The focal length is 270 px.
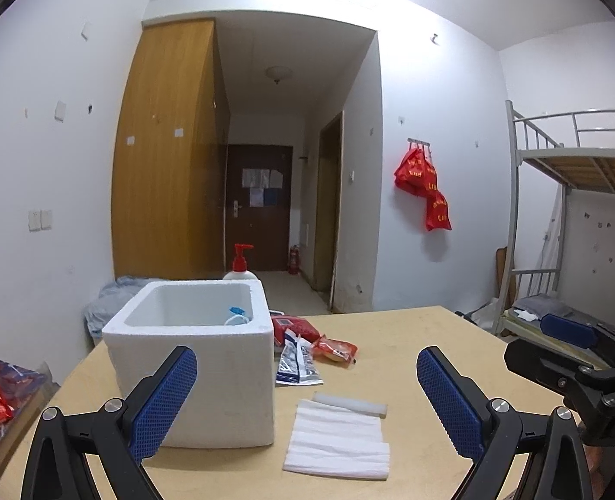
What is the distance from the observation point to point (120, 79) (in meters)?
1.220

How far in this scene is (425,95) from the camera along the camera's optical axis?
1711mm

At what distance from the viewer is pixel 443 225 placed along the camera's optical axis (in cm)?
179.2

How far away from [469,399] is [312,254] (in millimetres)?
3445

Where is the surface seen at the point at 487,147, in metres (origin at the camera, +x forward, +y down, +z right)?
(1.908, -0.974, 1.635)

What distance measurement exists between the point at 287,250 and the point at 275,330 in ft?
12.814

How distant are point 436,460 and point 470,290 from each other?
2277 mm

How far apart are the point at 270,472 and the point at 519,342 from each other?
27.0 centimetres

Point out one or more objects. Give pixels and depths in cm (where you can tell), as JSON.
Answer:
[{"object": "small red packet", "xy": [336, 349], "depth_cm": 45.9}, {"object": "blue-white packet", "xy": [298, 361], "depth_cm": 42.0}, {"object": "white foam box", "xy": [201, 359]}, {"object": "folded white cloth", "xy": [339, 439], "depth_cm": 26.5}, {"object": "larger red packet", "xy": [293, 326], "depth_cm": 48.9}, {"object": "bunk bed", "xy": [584, 168]}]

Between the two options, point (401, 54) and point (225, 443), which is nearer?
point (225, 443)

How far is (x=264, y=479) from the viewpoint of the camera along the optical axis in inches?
7.87

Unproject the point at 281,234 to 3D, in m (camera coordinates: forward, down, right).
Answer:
(4.306, -0.250, -0.419)

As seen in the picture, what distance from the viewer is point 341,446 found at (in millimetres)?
251

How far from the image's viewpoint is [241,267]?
0.511 metres

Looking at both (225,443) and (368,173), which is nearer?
(225,443)

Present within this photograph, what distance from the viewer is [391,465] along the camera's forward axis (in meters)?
0.218

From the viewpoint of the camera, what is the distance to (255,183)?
13.459ft

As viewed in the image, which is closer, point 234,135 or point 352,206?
point 352,206
